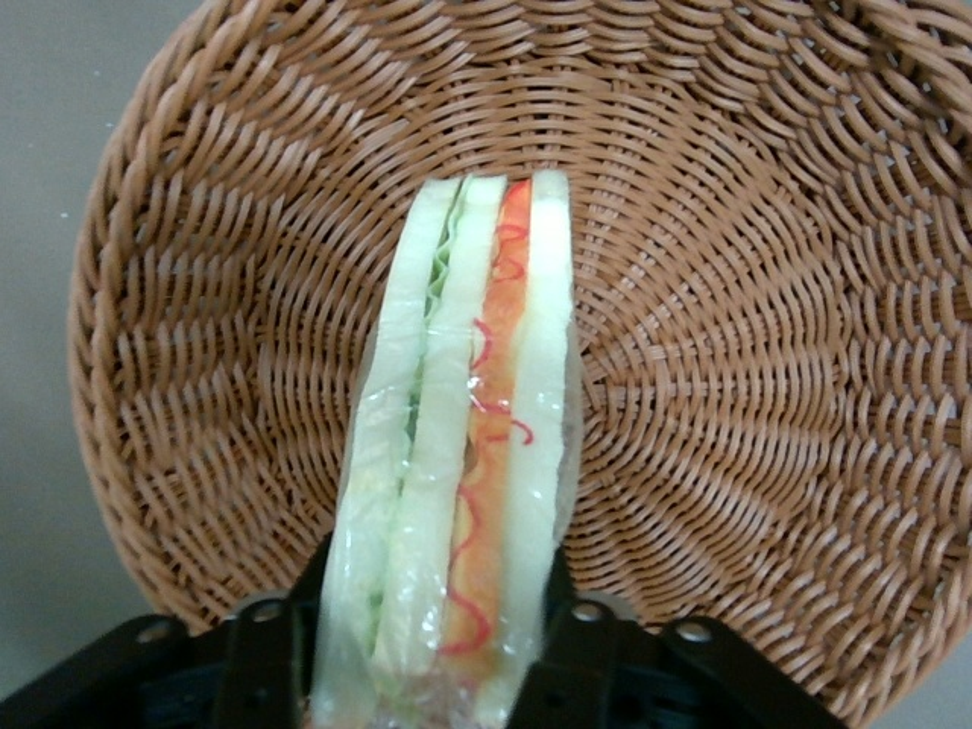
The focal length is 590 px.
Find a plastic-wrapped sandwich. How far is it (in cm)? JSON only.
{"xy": [460, 485], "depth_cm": 12.8}
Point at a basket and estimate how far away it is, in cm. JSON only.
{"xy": [764, 152], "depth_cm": 19.5}
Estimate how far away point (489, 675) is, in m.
0.11
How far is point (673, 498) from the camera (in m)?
0.22
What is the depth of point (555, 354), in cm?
14.7
